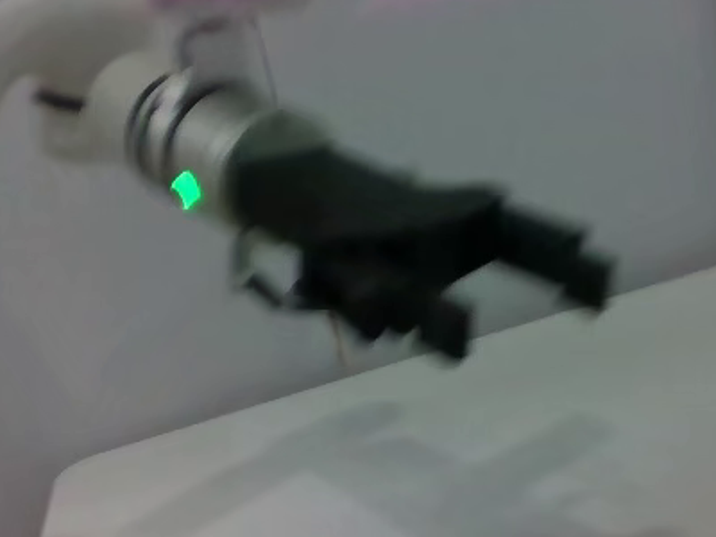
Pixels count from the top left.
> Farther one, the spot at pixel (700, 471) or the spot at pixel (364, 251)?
The spot at pixel (700, 471) is further.
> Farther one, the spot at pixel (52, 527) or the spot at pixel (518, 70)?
The spot at pixel (518, 70) is further.
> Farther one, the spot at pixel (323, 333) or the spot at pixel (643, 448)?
The spot at pixel (323, 333) is further.
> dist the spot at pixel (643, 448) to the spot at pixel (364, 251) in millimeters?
Around 254 mm.
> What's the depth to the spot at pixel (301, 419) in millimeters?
Around 713 mm.
